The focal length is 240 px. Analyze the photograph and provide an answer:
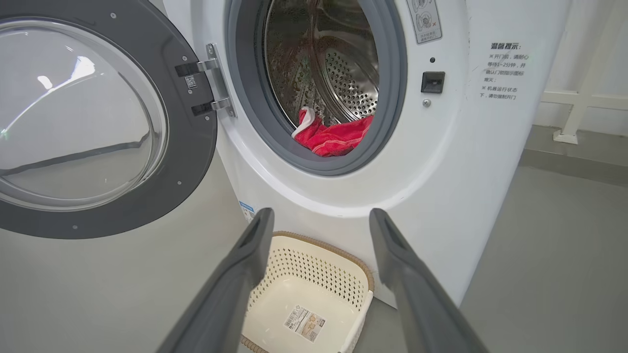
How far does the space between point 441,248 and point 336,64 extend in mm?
525

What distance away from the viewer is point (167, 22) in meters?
0.382

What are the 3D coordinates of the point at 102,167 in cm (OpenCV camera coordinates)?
(-37.5, -1.7, 41.6)

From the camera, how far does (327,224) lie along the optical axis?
467 mm

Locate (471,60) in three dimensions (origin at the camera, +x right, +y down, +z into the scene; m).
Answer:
(0.139, -0.103, 0.205)

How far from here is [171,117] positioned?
434mm

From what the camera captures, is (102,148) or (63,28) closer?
(63,28)

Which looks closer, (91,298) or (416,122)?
(416,122)

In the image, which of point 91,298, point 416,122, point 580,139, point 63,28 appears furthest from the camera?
point 580,139

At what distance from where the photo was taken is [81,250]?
29.87 inches

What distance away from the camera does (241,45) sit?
0.410 metres

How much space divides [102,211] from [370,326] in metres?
0.560

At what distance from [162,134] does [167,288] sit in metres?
0.408

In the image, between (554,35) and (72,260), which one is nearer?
(554,35)

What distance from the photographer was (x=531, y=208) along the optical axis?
0.628m

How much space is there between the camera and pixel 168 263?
2.197ft

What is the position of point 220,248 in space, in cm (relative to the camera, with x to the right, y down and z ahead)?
(-27.1, 21.0, 69.7)

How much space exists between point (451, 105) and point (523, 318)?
462mm

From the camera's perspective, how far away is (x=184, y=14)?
1.299ft

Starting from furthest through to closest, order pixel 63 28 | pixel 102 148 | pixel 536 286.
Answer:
1. pixel 536 286
2. pixel 102 148
3. pixel 63 28

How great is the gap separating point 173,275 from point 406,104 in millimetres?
693

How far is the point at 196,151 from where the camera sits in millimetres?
487

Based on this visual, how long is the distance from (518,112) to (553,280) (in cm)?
50.2
